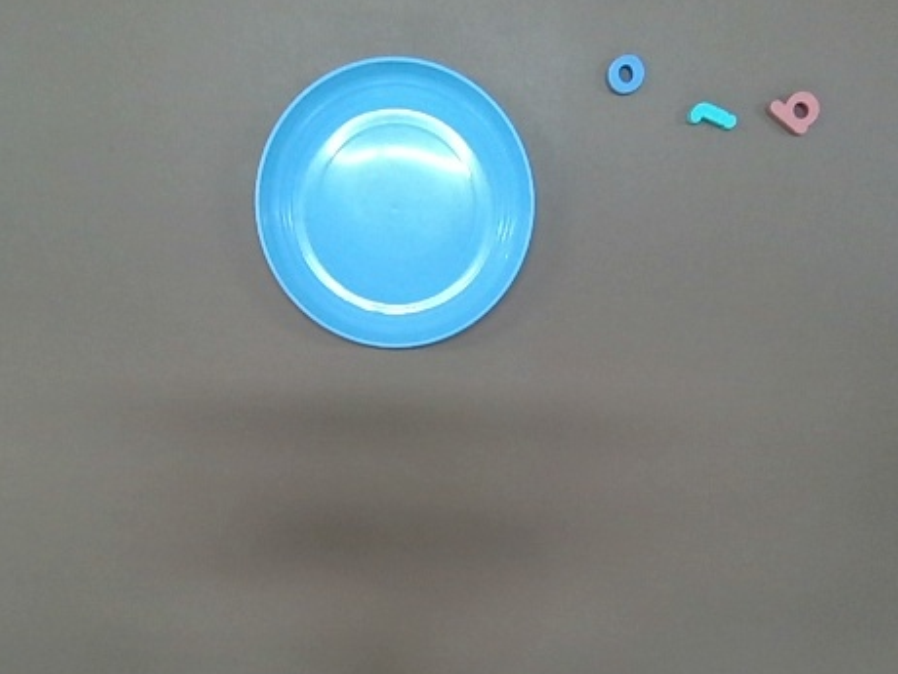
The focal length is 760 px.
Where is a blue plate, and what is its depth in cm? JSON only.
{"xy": [393, 180], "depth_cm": 54.7}
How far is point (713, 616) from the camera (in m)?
0.65
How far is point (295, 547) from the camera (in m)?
0.63
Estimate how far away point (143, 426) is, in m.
0.61
